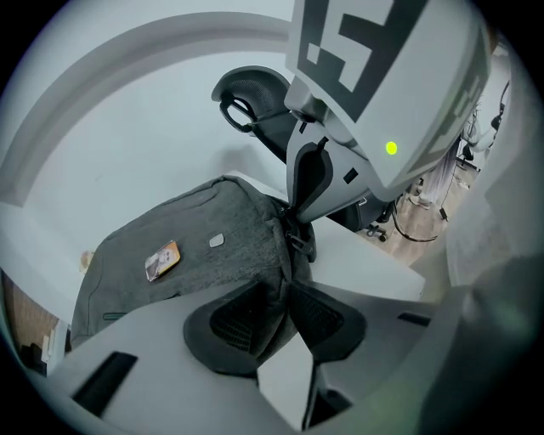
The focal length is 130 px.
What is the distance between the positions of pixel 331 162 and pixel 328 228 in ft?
0.36

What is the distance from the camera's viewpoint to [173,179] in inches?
20.03

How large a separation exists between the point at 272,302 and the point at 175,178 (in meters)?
0.68

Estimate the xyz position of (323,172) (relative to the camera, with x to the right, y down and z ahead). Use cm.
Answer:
(4.8, -4.3, 11.5)

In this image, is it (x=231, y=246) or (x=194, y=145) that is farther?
(x=194, y=145)

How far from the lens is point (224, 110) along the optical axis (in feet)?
0.94

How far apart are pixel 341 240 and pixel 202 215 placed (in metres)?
0.20

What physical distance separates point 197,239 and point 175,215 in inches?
3.21

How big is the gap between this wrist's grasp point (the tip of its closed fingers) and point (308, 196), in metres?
0.09

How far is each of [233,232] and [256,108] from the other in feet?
1.14

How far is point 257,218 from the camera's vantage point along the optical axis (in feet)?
0.50

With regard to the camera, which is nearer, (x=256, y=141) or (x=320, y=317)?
(x=320, y=317)

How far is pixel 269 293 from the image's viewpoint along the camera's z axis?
96 millimetres

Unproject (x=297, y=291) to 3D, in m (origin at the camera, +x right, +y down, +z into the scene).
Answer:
(0.017, 0.054, 0.084)

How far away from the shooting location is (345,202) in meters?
0.09

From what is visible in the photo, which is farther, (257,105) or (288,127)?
(257,105)

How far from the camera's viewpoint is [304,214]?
138 millimetres

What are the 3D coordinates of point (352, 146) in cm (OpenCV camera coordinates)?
(4.6, -4.1, 6.2)

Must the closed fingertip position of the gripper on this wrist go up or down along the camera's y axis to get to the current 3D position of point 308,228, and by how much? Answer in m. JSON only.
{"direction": "up", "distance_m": 0.039}

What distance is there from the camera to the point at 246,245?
140mm

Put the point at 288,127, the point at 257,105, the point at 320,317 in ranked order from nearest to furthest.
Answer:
the point at 320,317 → the point at 288,127 → the point at 257,105

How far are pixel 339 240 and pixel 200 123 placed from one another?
70.0 centimetres

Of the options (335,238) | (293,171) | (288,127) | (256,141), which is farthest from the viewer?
(256,141)

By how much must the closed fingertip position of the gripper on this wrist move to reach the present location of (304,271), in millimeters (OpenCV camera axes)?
(21, -3, 2)

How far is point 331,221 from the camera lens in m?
0.18

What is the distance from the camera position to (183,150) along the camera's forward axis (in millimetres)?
479

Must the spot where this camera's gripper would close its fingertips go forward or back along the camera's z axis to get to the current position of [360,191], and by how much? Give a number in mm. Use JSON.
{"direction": "back", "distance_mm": 33}
